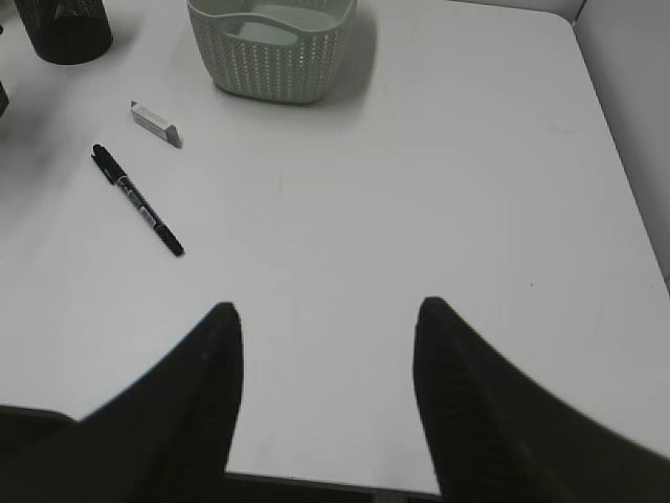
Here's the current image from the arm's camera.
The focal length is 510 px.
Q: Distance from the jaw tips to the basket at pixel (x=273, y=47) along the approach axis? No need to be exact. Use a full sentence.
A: The along-axis distance from the fingertips to the basket at pixel (x=273, y=47) works out to 0.38 m.
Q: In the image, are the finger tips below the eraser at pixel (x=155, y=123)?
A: Yes.
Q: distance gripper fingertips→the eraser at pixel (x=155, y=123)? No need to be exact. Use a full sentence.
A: Measured at the fingertips, my distance to the eraser at pixel (x=155, y=123) is 0.39 m.
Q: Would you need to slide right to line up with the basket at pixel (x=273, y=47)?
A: no
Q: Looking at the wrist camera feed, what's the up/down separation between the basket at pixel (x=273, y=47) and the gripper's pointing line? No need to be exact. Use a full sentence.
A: In the wrist view, the vertical jog that puts the tool tip in line with the basket at pixel (x=273, y=47) is 0.03 m up.
